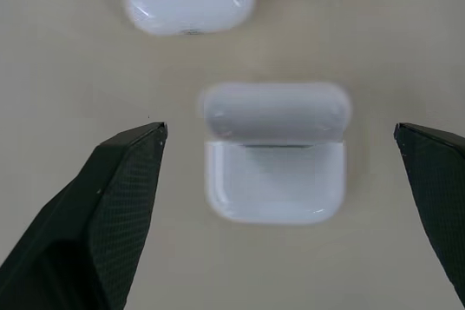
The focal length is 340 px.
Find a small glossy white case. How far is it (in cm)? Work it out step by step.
Pixel: (276, 155)
Edge pixels: (205, 153), (343, 153)
Apparent span = 343 - 205 = 138 px
Physical span: about 4.7 cm
Distance = focal length * physical span / apparent span = 340 * 4.7 / 138 = 11.6 cm
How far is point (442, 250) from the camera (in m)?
0.07
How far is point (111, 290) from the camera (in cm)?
6.2
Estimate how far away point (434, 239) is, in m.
0.08
